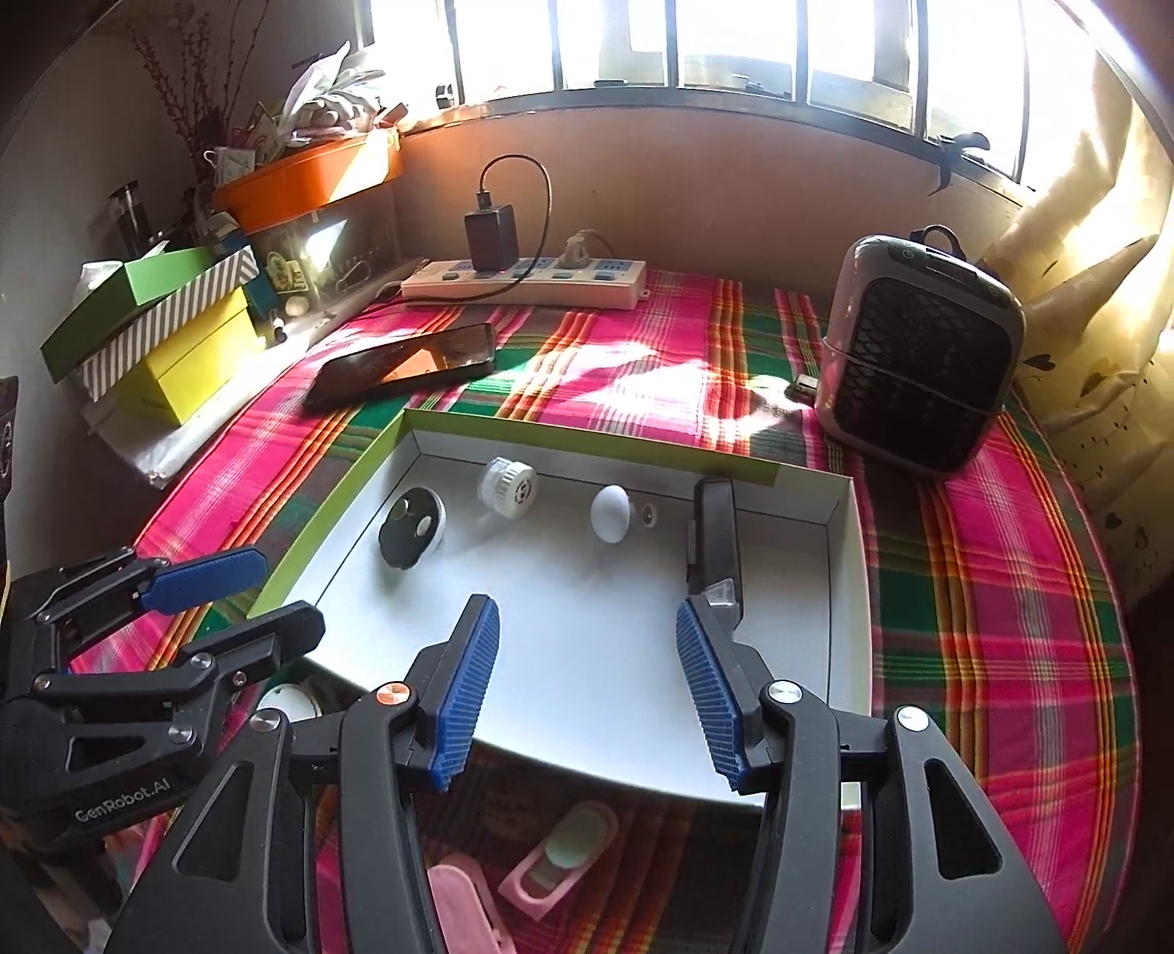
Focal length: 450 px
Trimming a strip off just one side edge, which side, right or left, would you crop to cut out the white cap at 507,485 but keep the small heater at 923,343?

left

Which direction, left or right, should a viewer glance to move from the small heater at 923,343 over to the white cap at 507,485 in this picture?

left

